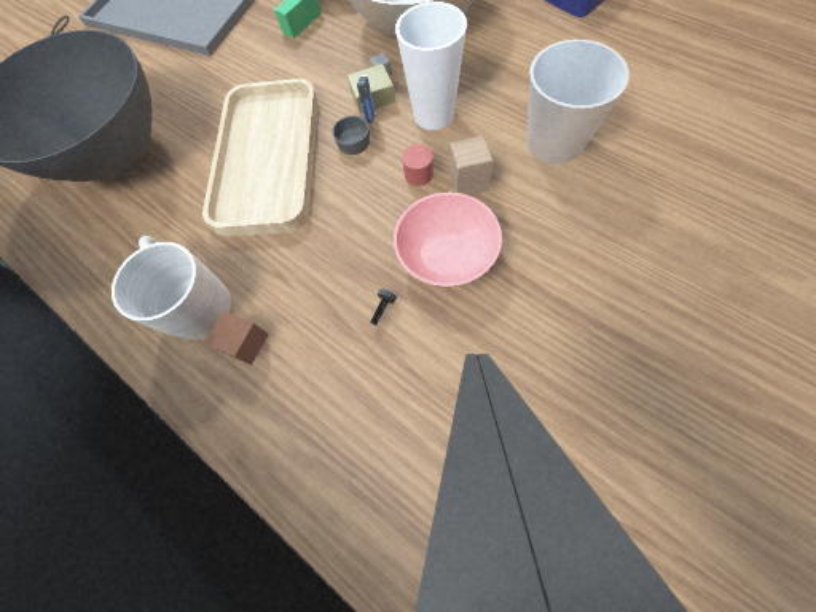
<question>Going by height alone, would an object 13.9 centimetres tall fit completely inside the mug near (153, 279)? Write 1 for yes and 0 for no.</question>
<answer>0</answer>
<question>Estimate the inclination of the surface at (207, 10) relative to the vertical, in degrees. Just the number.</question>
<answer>90</answer>
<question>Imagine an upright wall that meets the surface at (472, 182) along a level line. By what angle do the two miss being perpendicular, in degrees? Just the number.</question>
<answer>90</answer>
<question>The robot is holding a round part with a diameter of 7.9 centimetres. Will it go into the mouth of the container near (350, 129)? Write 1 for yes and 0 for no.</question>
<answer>0</answer>
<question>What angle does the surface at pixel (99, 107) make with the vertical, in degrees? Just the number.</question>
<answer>41</answer>
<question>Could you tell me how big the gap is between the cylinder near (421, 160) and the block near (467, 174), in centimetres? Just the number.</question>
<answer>1.8</answer>
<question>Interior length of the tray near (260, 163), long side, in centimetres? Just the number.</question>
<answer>20.3</answer>
